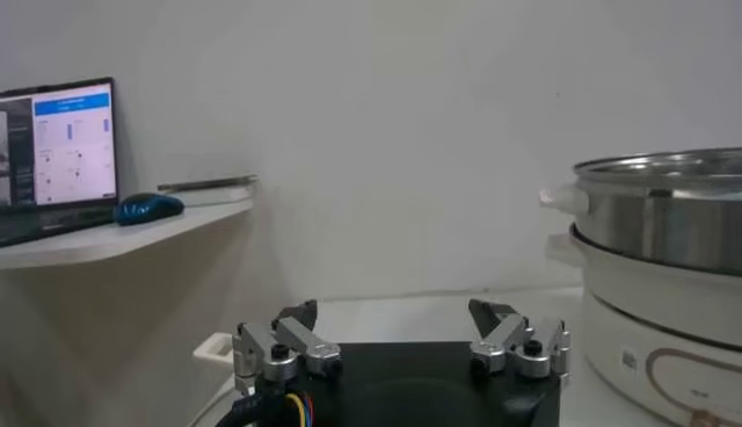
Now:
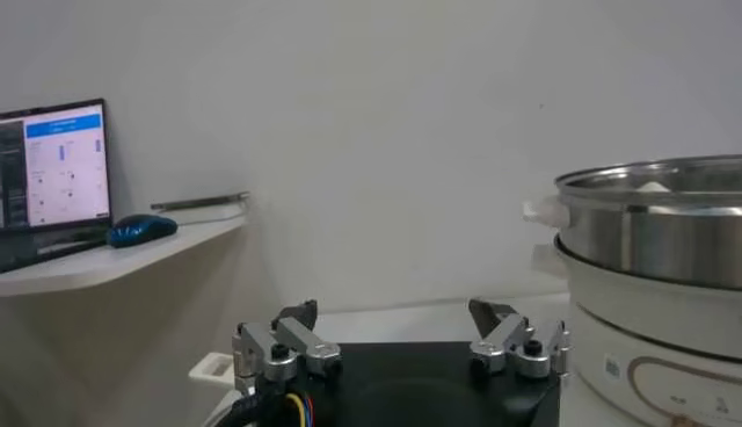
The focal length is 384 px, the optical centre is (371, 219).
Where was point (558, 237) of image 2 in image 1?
[574, 226]
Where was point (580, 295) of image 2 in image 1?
[596, 284]
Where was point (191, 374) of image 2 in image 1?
[195, 353]
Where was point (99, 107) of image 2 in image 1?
[107, 86]
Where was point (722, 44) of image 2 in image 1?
out of view
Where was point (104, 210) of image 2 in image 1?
[111, 190]
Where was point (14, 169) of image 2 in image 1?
[21, 148]
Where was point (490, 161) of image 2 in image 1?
[503, 150]
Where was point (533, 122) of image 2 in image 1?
[549, 111]
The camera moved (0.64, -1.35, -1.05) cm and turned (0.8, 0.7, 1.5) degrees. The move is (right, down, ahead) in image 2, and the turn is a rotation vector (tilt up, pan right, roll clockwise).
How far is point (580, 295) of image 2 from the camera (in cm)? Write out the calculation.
Same point in image 1: (596, 284)
Lens distortion: small
Without the rotation = (596, 284) rotated by (-0.8, -0.7, -1.5) degrees = (592, 283)
Shift in x = 592 − 580 = 12 px
Pixels from centre = 592 − 371 = 221 px
Depth = (focal length × move right − pixels from centre × move ahead) / shift = (384 × 0.64 − 221 × (-1.05)) / 12 = (245.76 − (-232.05)) / 12 = 477.81 / 12 = 39.8 cm
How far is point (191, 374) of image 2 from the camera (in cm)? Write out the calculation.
Same point in image 1: (195, 353)
Lens distortion: small
Without the rotation = (195, 353) rotated by (-0.8, -0.7, -1.5) degrees = (192, 365)
Shift in y = 365 − 374 = -9 px, too small to triangulate
Depth by eye ≈ 38.4 cm
